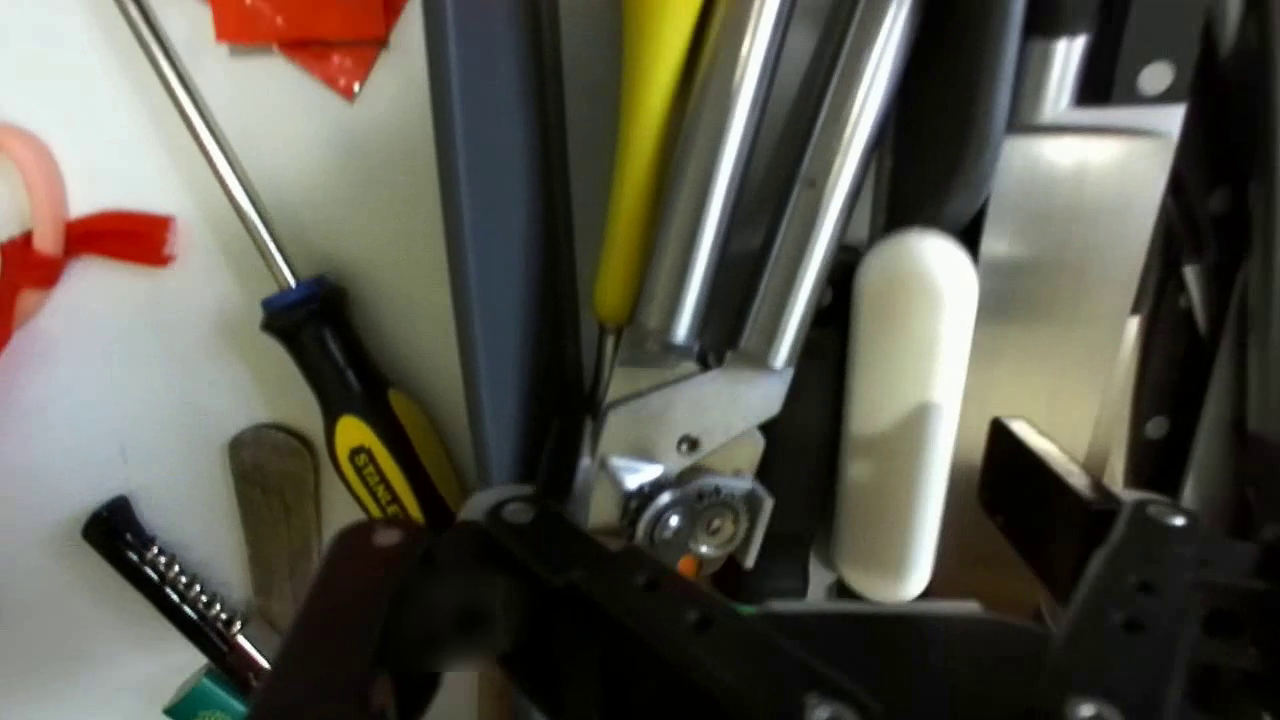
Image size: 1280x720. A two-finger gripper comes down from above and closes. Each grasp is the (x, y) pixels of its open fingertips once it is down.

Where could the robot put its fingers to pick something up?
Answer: [[803, 422], [975, 427]]

